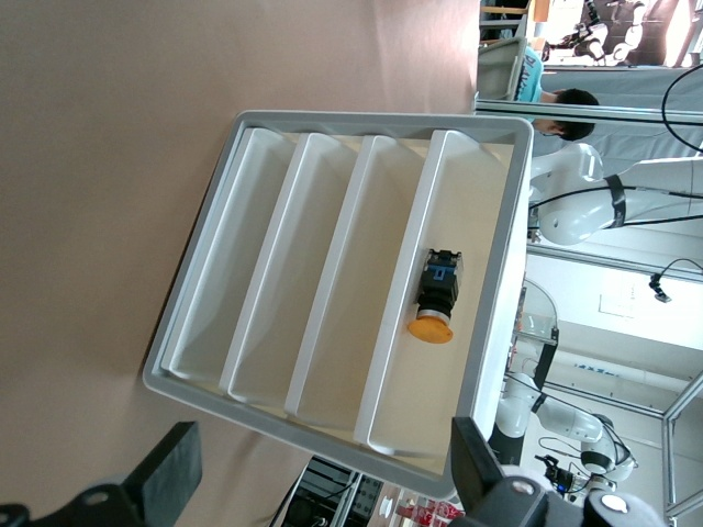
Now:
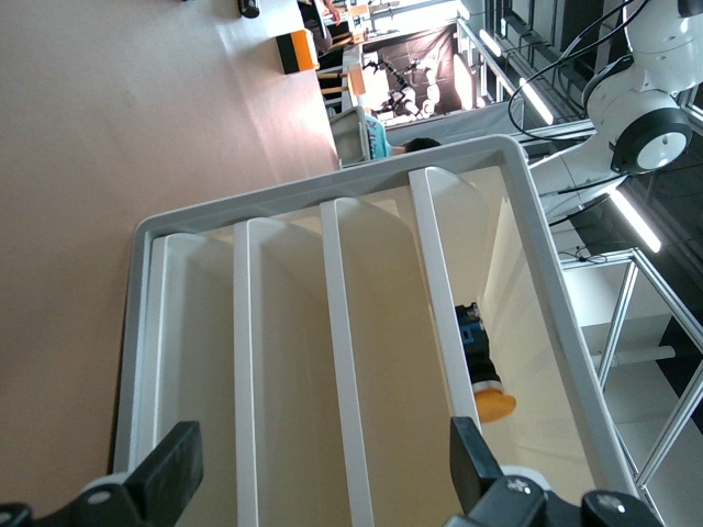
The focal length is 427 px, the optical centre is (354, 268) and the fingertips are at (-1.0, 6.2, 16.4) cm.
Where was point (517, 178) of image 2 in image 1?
[517, 161]
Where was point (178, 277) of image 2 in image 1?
[257, 159]
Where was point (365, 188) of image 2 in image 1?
[403, 133]
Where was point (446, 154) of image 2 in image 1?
[473, 123]
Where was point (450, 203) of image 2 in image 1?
[465, 166]
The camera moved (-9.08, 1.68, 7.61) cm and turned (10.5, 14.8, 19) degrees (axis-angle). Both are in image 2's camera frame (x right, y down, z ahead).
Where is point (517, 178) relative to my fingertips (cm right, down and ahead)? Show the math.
Same point in image 1: (517, 161)
Lens distortion: small
Corrected for the turn = (517, 161) rotated by (-10.5, -14.8, -19) degrees = (371, 218)
Disparity in x = 371 - 517 = -146 px
Pixels from centre = 371 - 354 = 17 px
Depth = (focal length × move right - pixels from centre × move ahead) / disparity = (427 × (-9.08) - 17 × 7.61) / (-146) = (-3877.16 - 129.37) / (-146) = -4006.53 / (-146) = 27.4 cm
Right of the camera = (x - centre x) × depth / focal length = (517 - 354) × 27.4 / 427 = 10.5 cm
Down from the camera = (y - centre y) × depth / focal length = (178 - 268) × 27.4 / 427 = -5.8 cm
From the fingertips = (right, down, depth) - fingertips = (10.5, -5.8, 27.4) - (-1.0, 6.2, 16.4) = (11.5, -12.0, 11.0) cm
Is that point where the fingertips would close? no
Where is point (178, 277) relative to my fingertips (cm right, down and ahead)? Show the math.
Same point in image 1: (257, 159)
Lens distortion: small
Corrected for the turn = (257, 159) rotated by (-10.5, -14.8, -19) degrees = (116, 291)
Disparity in x = 116 - 178 = -62 px
Pixels from centre = 116 - 354 = -238 px
Depth = (focal length × move right - pixels from centre × move ahead) / disparity = (427 × (-9.08) - (-238) × 7.61) / (-62) = (-3877.16 - (-1811.18)) / (-62) = -2065.98 / (-62) = 33.3 cm
Right of the camera = (x - centre x) × depth / focal length = (178 - 354) × 33.3 / 427 = -13.7 cm
Down from the camera = (y - centre y) × depth / focal length = (277 - 268) × 33.3 / 427 = 0.7 cm
From the fingertips = (right, down, depth) - fingertips = (-13.7, 0.7, 33.3) - (-1.0, 6.2, 16.4) = (-12.7, -5.5, 16.9) cm
Is that point where the fingertips would close? no
